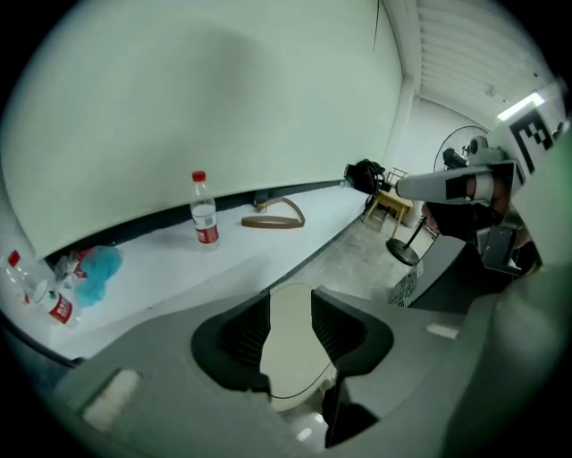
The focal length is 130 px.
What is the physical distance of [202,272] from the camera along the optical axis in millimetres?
311

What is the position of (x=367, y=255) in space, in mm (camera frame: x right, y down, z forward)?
(732, 245, 1124)

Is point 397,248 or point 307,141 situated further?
point 397,248

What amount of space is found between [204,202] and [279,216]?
0.355 metres

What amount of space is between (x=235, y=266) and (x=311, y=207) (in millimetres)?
539

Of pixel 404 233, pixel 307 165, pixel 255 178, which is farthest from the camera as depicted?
pixel 404 233

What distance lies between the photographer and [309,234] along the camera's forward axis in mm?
642

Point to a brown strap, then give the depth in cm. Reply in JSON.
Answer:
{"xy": [276, 218], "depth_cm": 54.5}

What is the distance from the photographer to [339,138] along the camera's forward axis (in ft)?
2.526

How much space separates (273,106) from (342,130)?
0.606m

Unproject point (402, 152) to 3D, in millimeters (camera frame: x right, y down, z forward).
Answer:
(2472, -1656, 2152)

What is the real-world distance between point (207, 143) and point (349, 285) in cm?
104.3

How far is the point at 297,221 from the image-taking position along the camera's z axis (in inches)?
22.18

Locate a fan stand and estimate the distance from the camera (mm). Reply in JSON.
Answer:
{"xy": [404, 252], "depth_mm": 1169}

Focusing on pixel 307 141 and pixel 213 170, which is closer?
pixel 213 170

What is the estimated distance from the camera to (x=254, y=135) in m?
0.399

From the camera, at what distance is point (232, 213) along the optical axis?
0.559m

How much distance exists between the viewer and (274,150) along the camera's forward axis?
493 mm

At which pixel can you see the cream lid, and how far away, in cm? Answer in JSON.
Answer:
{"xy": [288, 353], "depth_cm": 29.5}

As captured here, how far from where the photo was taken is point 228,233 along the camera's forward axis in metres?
0.451
